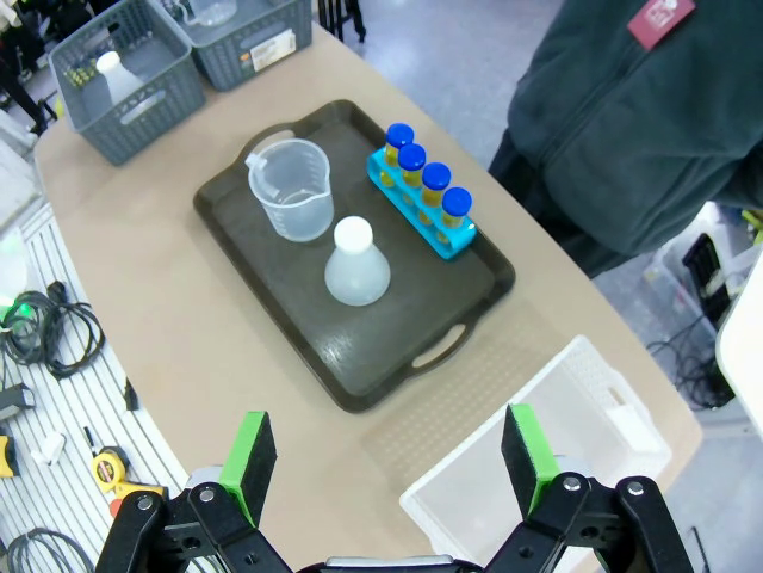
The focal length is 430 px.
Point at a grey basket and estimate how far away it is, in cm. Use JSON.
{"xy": [134, 29], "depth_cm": 66.4}
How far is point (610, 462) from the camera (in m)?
0.497
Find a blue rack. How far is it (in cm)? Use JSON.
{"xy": [459, 238], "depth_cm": 53.2}
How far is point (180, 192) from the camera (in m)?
0.609
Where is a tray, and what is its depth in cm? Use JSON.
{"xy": [361, 352], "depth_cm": 54.1}
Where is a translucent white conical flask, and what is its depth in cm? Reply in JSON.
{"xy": [355, 277], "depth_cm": 50.3}
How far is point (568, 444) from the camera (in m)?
0.509
